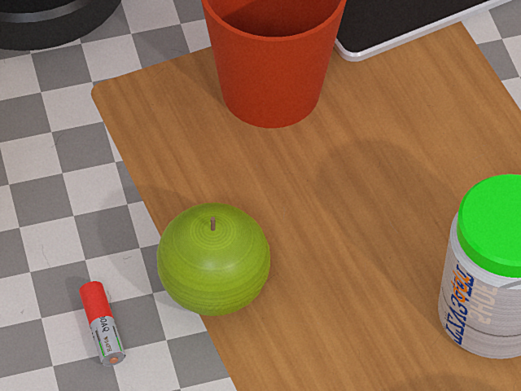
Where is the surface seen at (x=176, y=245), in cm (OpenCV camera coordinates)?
(-4.7, 2.8, 100.1)

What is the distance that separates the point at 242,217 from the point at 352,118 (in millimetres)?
144

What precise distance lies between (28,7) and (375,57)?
0.731 feet

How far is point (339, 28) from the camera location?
115.6cm

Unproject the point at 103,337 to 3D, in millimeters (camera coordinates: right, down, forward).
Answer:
(-88, 80, 1011)

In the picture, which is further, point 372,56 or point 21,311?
point 372,56

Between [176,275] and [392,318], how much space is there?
0.430ft

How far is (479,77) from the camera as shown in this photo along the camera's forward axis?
1144mm

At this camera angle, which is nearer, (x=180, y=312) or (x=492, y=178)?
(x=492, y=178)

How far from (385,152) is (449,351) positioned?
145 mm

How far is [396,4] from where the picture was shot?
116.9 cm

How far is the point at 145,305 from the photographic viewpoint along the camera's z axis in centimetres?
104.1

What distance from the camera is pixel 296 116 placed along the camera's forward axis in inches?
43.86

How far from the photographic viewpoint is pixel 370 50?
45.17 inches

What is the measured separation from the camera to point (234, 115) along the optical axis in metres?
1.124

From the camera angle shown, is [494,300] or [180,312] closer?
[494,300]

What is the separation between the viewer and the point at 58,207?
108.1cm
